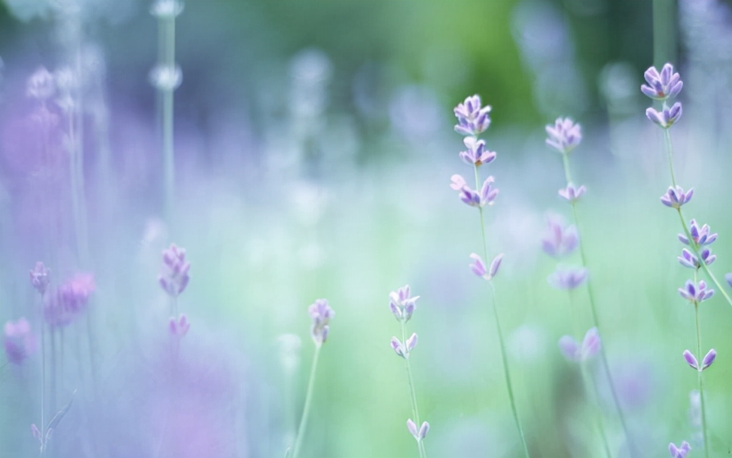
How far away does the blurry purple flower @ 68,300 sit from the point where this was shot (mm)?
About 424 millimetres.
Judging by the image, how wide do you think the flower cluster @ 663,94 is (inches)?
About 0.6 inches.
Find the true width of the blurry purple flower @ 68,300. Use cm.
About 1.5 centimetres.
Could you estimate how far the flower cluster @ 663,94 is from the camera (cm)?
About 38.2 centimetres.
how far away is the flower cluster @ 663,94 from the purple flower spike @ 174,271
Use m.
About 0.215 metres.
